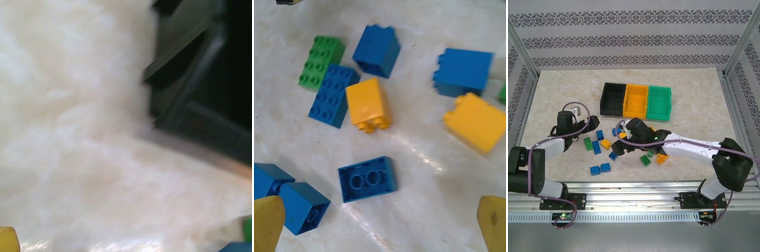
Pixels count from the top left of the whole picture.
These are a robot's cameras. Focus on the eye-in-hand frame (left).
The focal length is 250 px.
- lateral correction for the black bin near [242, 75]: right
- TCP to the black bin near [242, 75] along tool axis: 19.9 centimetres
